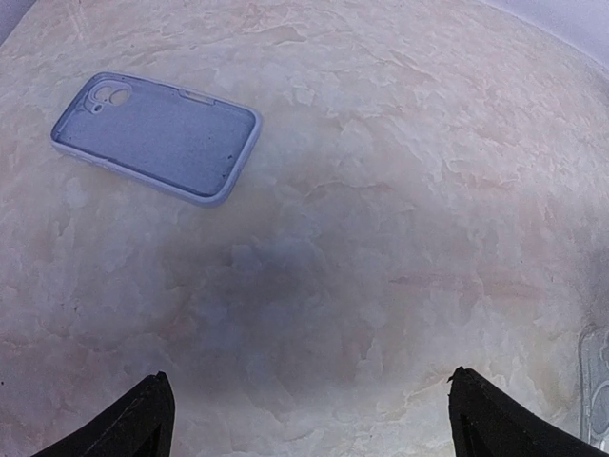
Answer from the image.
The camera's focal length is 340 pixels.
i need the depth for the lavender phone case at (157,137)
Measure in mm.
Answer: 207 mm
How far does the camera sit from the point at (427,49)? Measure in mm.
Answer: 289 mm
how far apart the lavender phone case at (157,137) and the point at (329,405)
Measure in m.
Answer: 0.199 m
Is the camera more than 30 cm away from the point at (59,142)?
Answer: No
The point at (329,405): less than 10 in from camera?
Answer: Yes
